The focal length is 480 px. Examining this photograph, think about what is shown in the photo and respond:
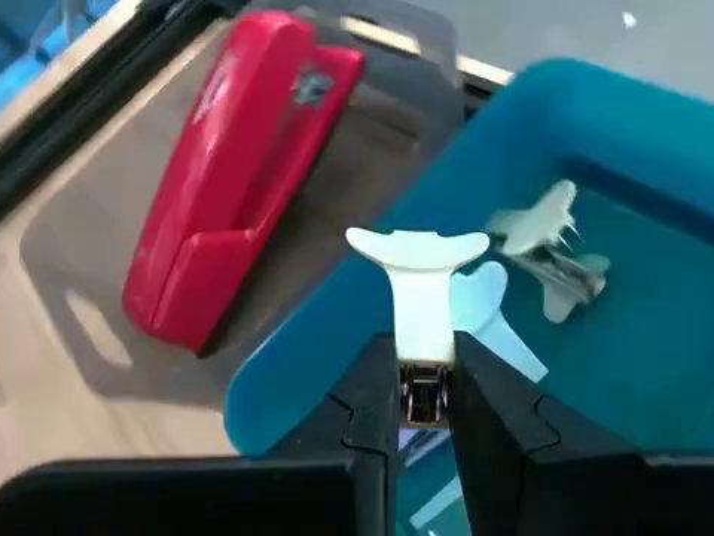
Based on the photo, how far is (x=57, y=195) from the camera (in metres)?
0.41

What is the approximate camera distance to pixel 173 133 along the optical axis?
1.269 ft

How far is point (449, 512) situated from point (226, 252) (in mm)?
153

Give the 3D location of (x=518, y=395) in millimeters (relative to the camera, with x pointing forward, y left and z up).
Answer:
(72, -25, -19)

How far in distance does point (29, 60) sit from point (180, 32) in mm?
2991

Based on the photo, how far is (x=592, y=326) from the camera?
0.19 meters

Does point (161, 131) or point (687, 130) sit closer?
point (687, 130)

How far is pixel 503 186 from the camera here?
0.21 meters

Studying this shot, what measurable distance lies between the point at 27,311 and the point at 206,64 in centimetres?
24.1

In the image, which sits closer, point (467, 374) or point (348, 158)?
point (467, 374)

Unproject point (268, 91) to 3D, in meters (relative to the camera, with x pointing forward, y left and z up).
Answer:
(0.228, 0.041, 0.083)

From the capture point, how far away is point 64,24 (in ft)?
8.64

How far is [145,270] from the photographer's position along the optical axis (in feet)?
0.76

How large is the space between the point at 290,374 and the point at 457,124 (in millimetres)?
141

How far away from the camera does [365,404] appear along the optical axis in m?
0.07

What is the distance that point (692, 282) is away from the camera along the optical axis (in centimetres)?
18.4

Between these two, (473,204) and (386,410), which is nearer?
(386,410)

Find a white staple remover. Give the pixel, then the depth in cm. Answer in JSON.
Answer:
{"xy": [418, 283], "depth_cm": 11.5}
